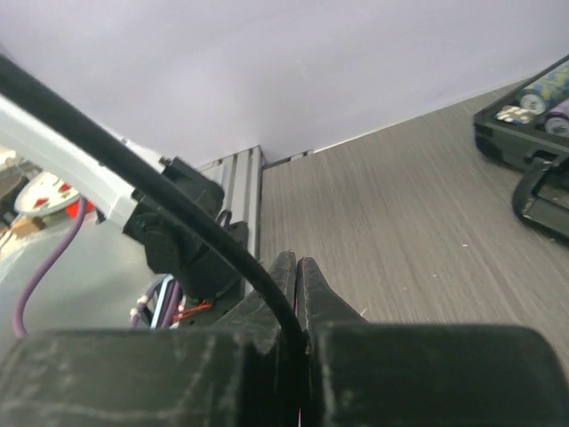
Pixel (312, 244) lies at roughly forty-five centimetres from the camera.
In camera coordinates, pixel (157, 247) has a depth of thirty-five centimetres.
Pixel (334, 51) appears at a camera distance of fifty-nine centimetres.
